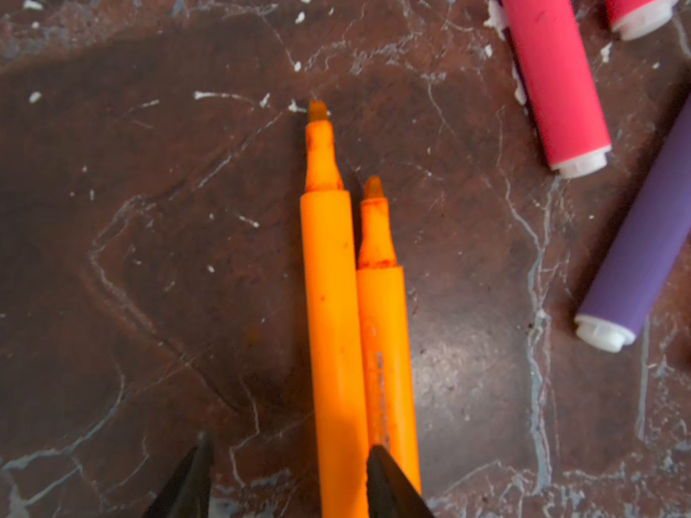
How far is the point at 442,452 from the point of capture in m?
0.123

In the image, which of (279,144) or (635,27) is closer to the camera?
(279,144)

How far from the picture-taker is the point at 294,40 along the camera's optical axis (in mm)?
113

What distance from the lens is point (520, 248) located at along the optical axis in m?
0.131

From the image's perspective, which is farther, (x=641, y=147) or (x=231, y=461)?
(x=641, y=147)

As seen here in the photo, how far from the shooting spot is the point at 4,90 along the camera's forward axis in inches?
3.55

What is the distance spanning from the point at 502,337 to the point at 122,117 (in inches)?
5.54

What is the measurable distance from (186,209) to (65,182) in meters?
0.037

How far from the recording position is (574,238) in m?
0.137

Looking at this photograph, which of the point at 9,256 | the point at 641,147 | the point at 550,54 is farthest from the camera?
the point at 641,147

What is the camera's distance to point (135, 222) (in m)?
0.099

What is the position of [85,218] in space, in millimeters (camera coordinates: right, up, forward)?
(-79, 12, 96)

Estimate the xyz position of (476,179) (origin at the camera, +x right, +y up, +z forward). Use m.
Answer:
(0.043, 0.025, 0.128)

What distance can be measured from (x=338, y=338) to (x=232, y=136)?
0.067 m

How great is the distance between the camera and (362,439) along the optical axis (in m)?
0.104

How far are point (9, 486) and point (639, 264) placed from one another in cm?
20.6

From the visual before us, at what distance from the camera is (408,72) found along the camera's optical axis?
122 millimetres

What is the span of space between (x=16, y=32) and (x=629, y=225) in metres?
0.203

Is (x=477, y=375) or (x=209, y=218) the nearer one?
(x=209, y=218)

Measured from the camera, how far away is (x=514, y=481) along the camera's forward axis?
0.130 meters

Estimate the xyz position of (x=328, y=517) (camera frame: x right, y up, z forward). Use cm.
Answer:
(-0.6, -7.3, 10.4)

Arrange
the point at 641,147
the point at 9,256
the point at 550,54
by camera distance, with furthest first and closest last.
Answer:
1. the point at 641,147
2. the point at 550,54
3. the point at 9,256

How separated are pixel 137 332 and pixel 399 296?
81mm
